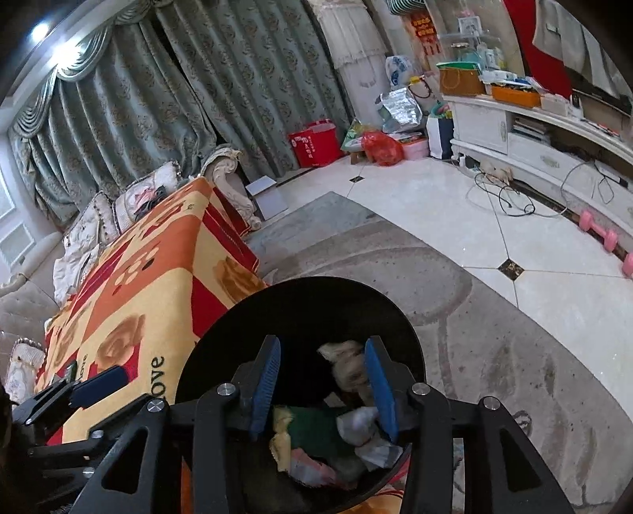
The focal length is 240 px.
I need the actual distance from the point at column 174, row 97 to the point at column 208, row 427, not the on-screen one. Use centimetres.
222.7
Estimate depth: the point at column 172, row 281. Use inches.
12.1
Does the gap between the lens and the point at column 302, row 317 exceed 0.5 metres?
Nope.
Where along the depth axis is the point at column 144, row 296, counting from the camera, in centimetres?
30.8
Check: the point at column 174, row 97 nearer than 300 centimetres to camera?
Yep.
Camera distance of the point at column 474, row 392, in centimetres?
47.5
